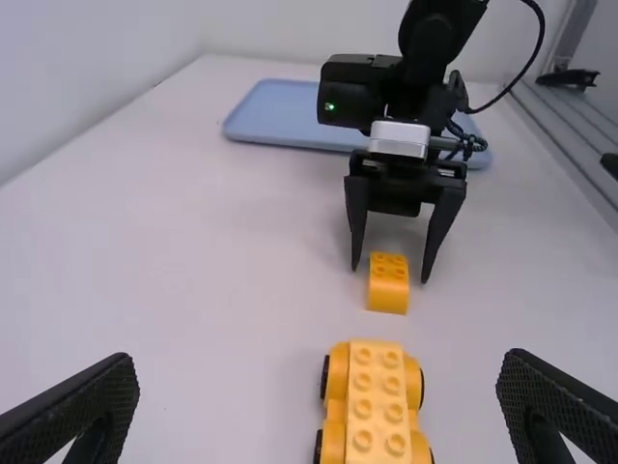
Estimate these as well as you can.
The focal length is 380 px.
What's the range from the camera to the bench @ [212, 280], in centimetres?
31.4
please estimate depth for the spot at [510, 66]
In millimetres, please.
796
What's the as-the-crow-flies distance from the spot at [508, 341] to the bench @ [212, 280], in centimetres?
23.9
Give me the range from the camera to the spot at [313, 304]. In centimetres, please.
30.3
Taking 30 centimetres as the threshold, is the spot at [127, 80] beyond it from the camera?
Yes
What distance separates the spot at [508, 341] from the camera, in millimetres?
287
